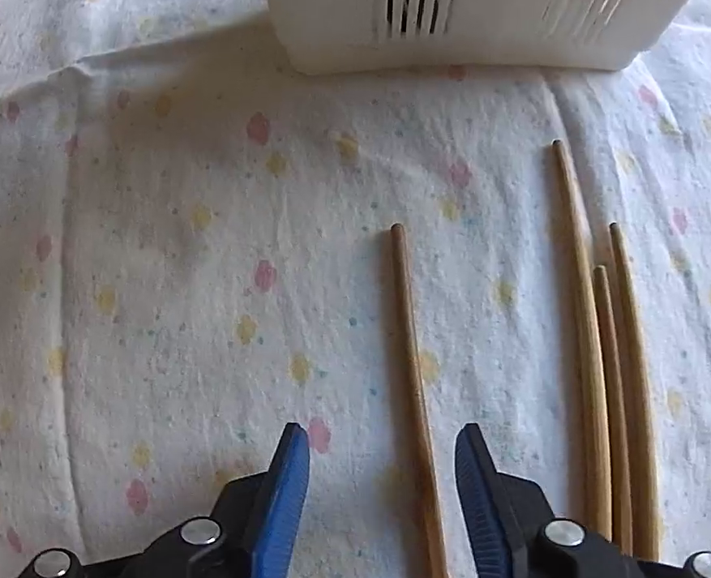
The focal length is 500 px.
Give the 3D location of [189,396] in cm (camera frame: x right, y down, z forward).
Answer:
(-5.0, 3.2, 14.2)

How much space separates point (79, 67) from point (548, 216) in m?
0.192

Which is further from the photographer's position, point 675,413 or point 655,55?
point 655,55

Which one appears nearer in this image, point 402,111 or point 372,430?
point 372,430

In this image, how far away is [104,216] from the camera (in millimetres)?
156

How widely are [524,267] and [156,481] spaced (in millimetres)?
131

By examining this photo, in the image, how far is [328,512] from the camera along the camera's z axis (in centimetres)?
13.3

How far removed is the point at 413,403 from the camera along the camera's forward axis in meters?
0.138

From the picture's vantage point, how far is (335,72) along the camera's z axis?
16.3cm

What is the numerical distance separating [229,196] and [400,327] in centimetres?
6.9

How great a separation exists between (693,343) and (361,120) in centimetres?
13.5

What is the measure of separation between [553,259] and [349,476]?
0.090m

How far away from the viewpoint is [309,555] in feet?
0.427

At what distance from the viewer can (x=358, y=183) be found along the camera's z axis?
155 mm

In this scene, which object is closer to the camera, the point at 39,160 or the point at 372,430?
the point at 372,430

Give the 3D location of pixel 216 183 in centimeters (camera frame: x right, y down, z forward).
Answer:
(-4.5, -3.5, 15.7)

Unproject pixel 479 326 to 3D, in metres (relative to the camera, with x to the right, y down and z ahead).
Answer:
(0.036, 0.011, 0.144)

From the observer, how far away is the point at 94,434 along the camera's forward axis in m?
0.139

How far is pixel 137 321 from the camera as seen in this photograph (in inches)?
5.79

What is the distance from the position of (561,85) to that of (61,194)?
18.6 cm

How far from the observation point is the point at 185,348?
0.475ft
